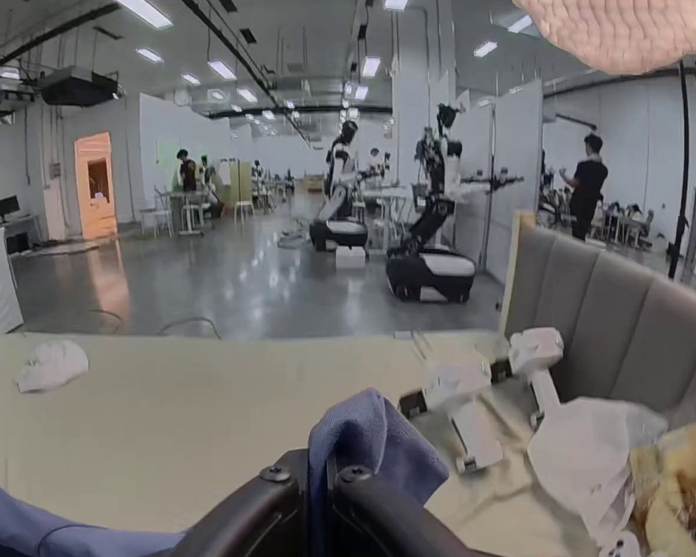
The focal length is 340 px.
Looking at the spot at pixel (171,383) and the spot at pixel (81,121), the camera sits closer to the spot at pixel (171,383).
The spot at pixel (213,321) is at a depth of 2.21 meters.
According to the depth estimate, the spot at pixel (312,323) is 2.23 meters from the camera.
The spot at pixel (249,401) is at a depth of 0.69 meters.
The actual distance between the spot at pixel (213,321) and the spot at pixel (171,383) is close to 1.56 meters.
